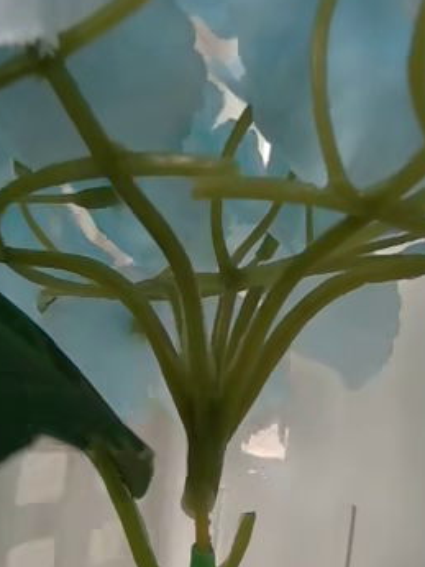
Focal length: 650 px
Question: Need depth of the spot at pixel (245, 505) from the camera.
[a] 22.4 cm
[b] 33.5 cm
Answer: a

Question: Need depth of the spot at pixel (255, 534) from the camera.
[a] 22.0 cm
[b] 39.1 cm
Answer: a

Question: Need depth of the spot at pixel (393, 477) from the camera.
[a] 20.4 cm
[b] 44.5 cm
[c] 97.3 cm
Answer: a

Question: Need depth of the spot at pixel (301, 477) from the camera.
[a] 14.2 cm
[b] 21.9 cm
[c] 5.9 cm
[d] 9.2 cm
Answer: b

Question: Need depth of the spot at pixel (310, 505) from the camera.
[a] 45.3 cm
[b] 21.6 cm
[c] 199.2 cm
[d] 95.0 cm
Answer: b

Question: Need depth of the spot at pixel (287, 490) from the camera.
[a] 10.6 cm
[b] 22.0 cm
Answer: b

